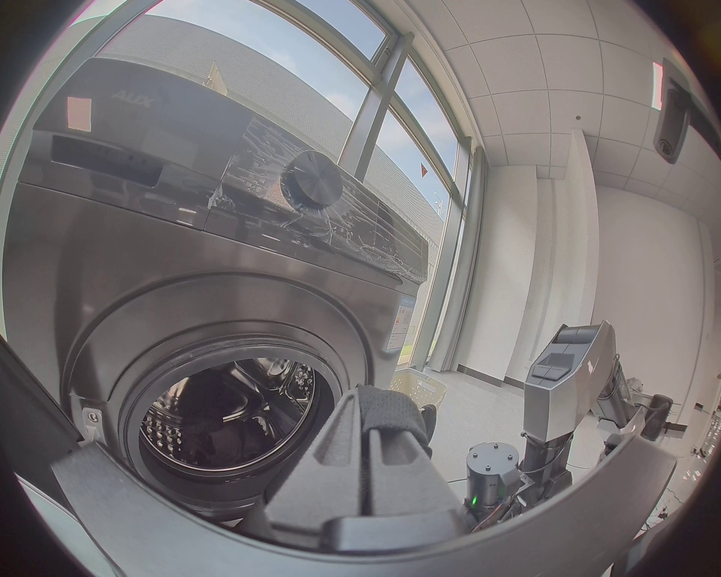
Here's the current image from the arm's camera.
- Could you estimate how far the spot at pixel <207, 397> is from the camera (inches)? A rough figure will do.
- 15 in
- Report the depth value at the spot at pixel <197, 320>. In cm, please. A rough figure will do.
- 14 cm
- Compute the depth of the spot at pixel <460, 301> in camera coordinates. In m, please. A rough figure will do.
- 2.01 m
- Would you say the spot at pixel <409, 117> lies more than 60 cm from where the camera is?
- yep
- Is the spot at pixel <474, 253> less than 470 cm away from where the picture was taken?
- yep
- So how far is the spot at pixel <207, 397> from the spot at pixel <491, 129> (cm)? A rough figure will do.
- 309 cm
